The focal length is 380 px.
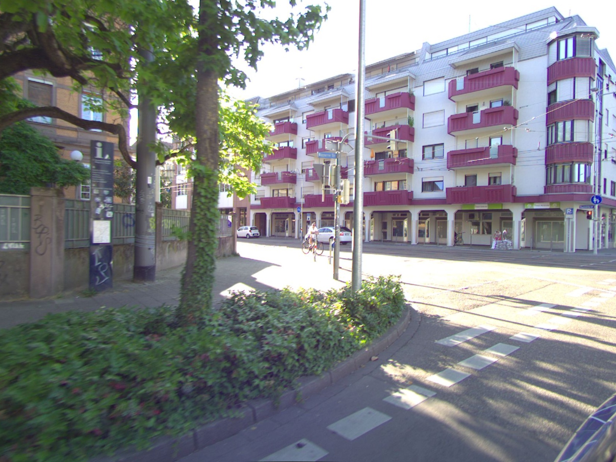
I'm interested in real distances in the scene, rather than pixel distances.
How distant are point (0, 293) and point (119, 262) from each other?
2661 mm

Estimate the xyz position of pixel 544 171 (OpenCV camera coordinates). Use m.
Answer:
(16.97, -4.15, 28.05)

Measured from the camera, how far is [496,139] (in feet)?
99.3

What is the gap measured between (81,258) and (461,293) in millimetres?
8343

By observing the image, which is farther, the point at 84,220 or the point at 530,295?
the point at 530,295

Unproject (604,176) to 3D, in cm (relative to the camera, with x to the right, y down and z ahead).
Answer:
(2369, -421, 3142)

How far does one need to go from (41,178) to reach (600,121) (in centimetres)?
3820

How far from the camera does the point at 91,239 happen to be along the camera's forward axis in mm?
7002

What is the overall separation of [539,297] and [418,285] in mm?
2745

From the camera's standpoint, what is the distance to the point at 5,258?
20.4ft

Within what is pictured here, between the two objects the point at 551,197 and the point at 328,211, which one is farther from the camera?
the point at 328,211

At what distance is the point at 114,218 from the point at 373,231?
35340 mm

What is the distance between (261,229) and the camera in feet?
180

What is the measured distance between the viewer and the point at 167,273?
10352 millimetres

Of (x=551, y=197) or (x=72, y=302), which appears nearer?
(x=72, y=302)

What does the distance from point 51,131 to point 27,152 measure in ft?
15.5

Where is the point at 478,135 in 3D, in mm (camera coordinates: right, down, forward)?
(13632, -7362, 31002)

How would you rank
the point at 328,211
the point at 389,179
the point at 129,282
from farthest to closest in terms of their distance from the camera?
the point at 328,211 → the point at 389,179 → the point at 129,282

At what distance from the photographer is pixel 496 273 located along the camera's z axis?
1279 centimetres

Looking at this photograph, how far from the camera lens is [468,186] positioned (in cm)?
3012

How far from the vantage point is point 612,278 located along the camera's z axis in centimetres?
1166

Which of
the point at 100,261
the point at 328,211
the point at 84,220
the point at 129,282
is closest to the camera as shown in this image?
the point at 100,261

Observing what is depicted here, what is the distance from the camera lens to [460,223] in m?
36.0
